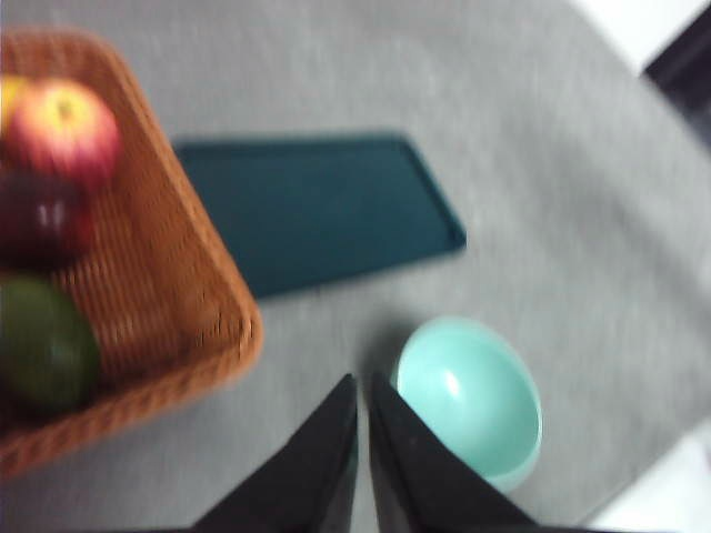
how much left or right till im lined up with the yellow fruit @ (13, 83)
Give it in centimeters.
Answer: 24.8 centimeters to the left
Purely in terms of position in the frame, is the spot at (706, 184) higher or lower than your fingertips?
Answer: higher
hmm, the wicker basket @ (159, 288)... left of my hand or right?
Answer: left
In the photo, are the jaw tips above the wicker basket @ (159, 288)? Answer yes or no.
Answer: no
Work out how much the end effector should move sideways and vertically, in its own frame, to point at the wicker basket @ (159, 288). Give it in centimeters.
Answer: 14.6 centimeters to the left, 6.9 centimeters down
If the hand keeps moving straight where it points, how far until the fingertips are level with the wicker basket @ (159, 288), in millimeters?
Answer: 226 millimeters
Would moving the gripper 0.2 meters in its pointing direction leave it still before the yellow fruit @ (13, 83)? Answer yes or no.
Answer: yes
